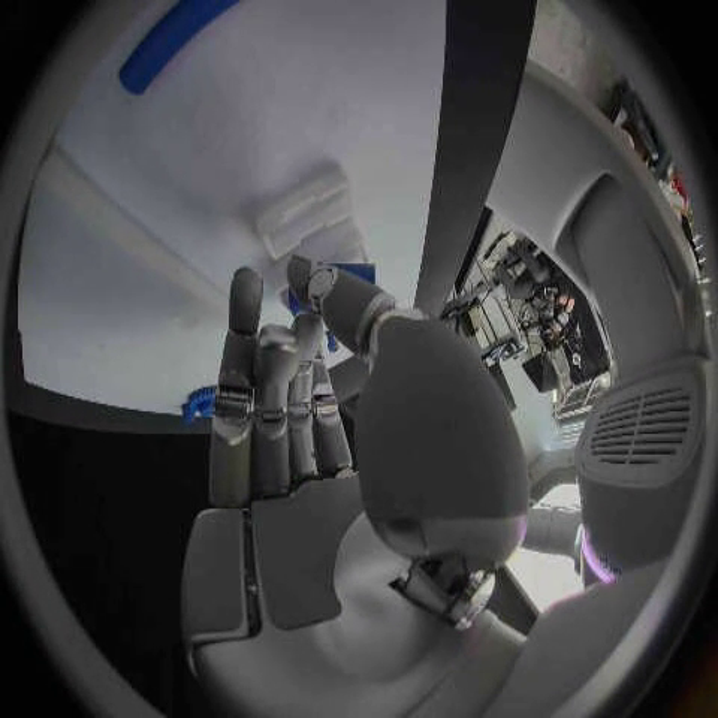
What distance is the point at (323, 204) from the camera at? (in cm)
10.5 cm

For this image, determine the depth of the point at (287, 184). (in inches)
3.5 in

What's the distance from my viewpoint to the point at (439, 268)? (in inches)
9.1 in

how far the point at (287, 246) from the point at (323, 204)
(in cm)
3.0 cm

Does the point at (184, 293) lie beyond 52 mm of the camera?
Yes

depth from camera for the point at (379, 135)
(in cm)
8.2 cm

